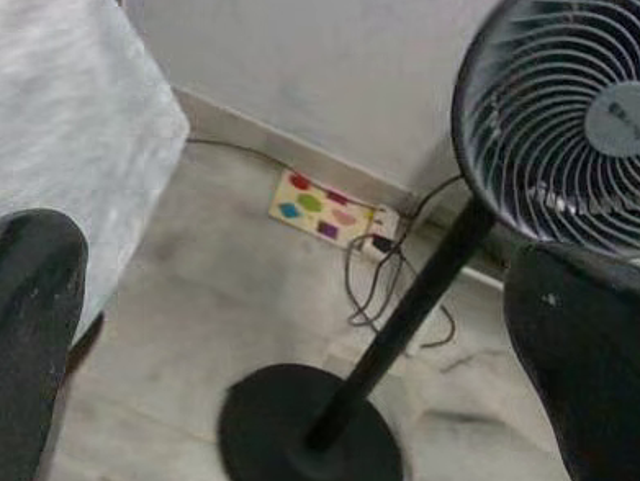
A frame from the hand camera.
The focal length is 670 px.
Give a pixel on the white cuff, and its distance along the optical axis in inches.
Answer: I don't see any white cuff in this image.
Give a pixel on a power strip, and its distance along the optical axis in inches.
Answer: [382, 226], 58.0 inches
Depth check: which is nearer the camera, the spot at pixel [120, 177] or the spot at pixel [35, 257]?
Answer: Pretty sure it's the spot at pixel [35, 257].
